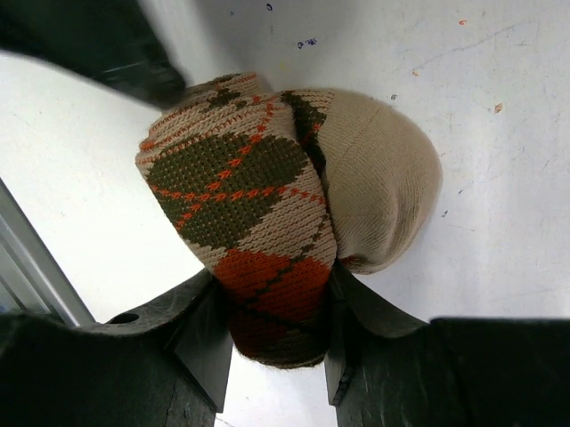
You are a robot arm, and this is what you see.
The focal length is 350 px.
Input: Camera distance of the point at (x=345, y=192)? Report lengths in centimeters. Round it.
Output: roughly 11 centimeters
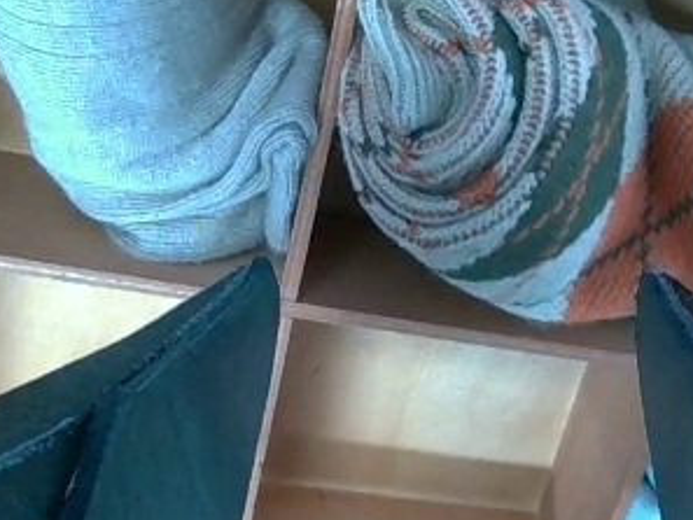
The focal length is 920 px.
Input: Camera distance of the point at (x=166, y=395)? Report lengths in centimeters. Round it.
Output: roughly 11 centimeters
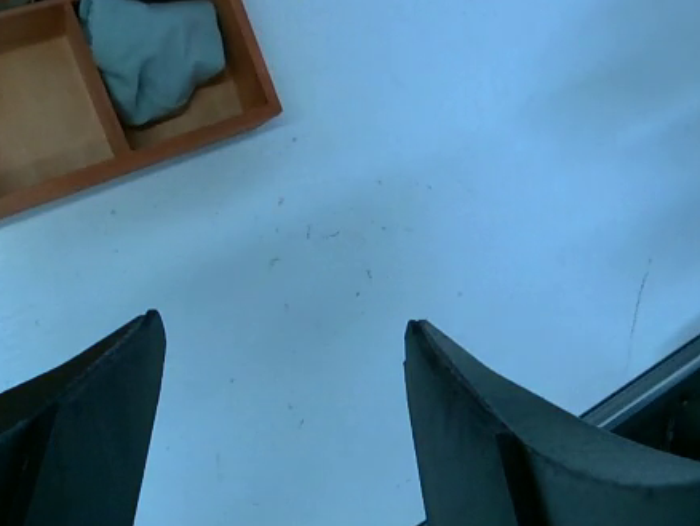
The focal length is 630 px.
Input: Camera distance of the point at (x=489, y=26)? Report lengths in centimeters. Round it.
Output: roughly 47 centimeters
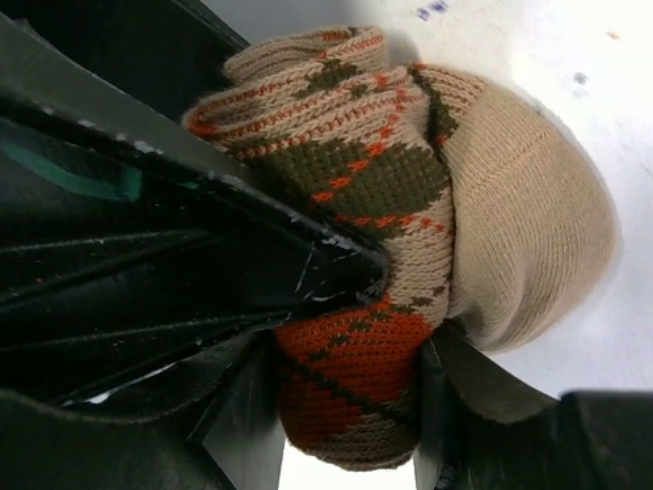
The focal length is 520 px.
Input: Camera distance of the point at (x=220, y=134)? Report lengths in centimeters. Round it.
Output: roughly 9 centimeters
